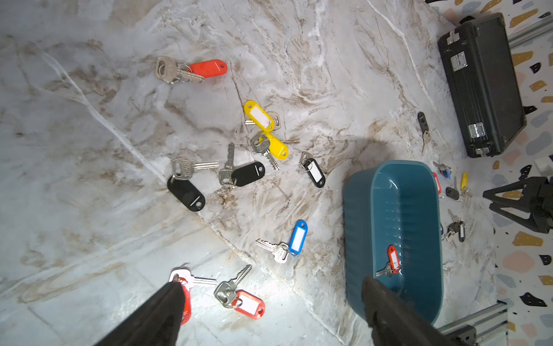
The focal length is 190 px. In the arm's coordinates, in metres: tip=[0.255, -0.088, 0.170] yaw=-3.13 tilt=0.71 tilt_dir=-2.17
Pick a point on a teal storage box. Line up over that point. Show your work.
Teal storage box: at (357, 228)
Spot straight below the gripper: (216, 235)
Gap right in the picture ~ 0.197 m
Gap up in the picture ~ 0.002 m
Picture right, in the arm's axes = (cos(yaw), sin(yaw)) = (cos(-3.13), sin(-3.13)) = (-1.000, -0.012)
Picture up, in the arm's axes = (-sin(yaw), cos(yaw)) = (0.012, -1.000)
Move = gap right * picture right + gap up * picture up = 0.197 * (-1.000, -0.012) + 0.002 * (0.012, -1.000) = (-0.197, -0.004) m
Target = tip + move = (0.255, -0.088) + (-0.197, -0.004) = (0.058, -0.092) m
Distance to move = sqrt((-0.197)**2 + (-0.004)**2) = 0.197 m
Lined up before the move (within 0.02 m)? 0.197 >= 0.02, so no
